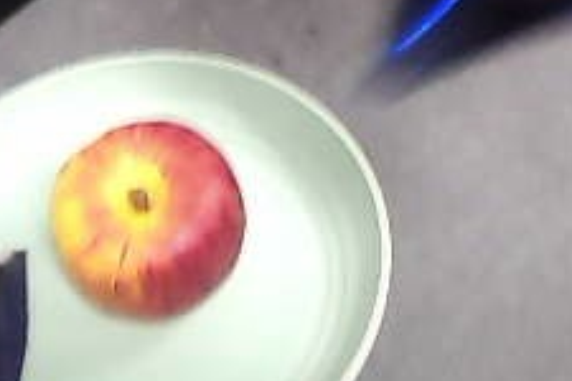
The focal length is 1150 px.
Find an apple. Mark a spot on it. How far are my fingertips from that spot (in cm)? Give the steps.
Where the fingertips would meet: pixel (327, 329), depth: about 12.3 cm
Apple: pixel (143, 201), depth: about 41.8 cm
Ahead = object depth - fingertip depth = 41.8 - 12.3 = 29.5 cm
Right of the fingertips: about -6.4 cm
Down from the fingertips: about 2.5 cm
Total distance = sqrt(ahead^2 + right^2 + down^2) = sqrt(29.5^2 + (-6.4)^2 + 2.5^2) = 30.3 cm
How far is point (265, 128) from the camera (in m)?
0.486
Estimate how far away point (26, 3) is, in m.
0.561
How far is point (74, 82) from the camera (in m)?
0.497
